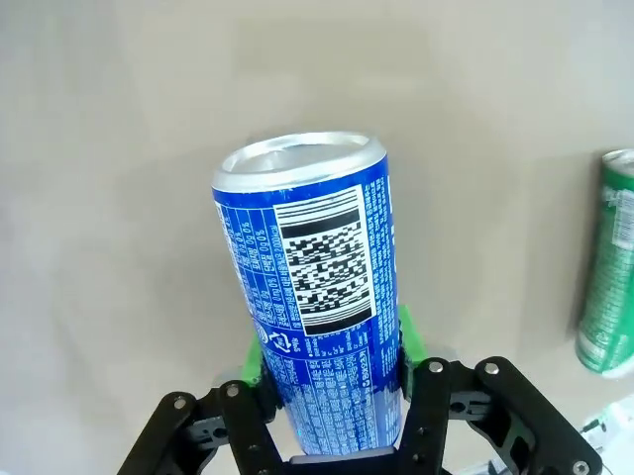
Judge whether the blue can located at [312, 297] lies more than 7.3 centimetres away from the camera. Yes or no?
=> yes
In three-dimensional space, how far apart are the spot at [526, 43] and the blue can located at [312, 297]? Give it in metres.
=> 0.151
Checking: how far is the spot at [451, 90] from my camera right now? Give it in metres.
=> 0.141
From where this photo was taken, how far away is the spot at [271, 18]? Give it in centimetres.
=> 12.7
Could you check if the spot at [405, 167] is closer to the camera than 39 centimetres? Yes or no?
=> yes
